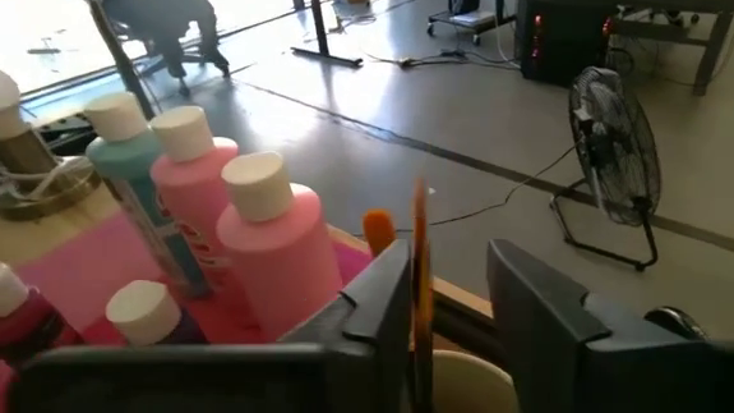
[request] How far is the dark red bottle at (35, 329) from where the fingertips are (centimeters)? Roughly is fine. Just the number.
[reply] 28
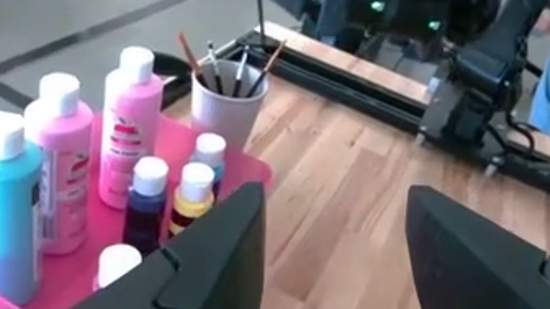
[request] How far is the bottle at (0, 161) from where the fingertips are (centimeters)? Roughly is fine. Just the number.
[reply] 31
